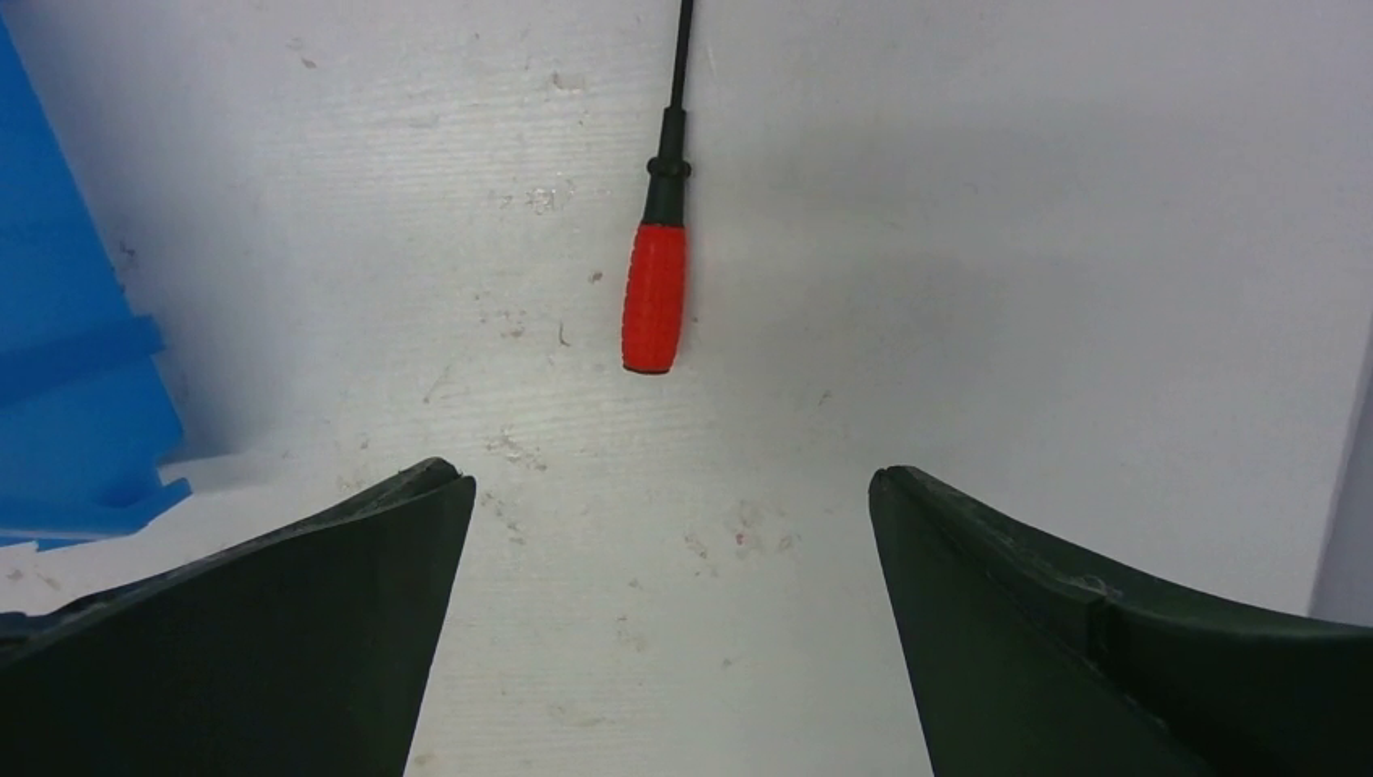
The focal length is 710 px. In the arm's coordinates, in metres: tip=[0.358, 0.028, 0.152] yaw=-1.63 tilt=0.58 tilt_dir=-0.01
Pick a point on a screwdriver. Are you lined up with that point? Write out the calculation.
Screwdriver: pixel (654, 295)
Going straight down, the gripper lands at: (682, 340)
Error right in the picture ≈ -0.010 m
Error up in the picture ≈ 0.018 m
Picture right, in the arm's axes = (cos(yaw), sin(yaw)) = (cos(-1.63), sin(-1.63)) = (-0.059, -0.998)
Picture up, in the arm's axes = (-sin(yaw), cos(yaw)) = (0.998, -0.059)
Move = error right × picture right + error up × picture up = -0.010 × (-0.059, -0.998) + 0.018 × (0.998, -0.059) = (0.019, 0.009) m
Target = tip + move = (0.358, 0.028) + (0.019, 0.009) = (0.377, 0.037) m
Length of the move = √(0.019² + 0.009²) = 0.021 m
Lined up (within 0.02 m)? 0.021 ≥ 0.02, so no
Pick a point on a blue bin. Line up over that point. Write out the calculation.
Blue bin: pixel (88, 416)
Going straight down, the gripper lands at: (682, 340)
Error right in the picture ≈ -0.216 m
Error up in the picture ≈ -0.023 m
Picture right, in the arm's axes = (cos(yaw), sin(yaw)) = (cos(-1.63), sin(-1.63)) = (-0.059, -0.998)
Picture up, in the arm's axes = (-sin(yaw), cos(yaw)) = (0.998, -0.059)
Move = error right × picture right + error up × picture up = -0.216 × (-0.059, -0.998) + (-0.023) × (0.998, -0.059) = (-0.010, 0.217) m
Target = tip + move = (0.358, 0.028) + (-0.010, 0.217) = (0.348, 0.245) m
Length of the move = √((-0.010)² + 0.217²) = 0.217 m
Lined up before moving (within 0.02 m)? 0.217 ≥ 0.02, so no
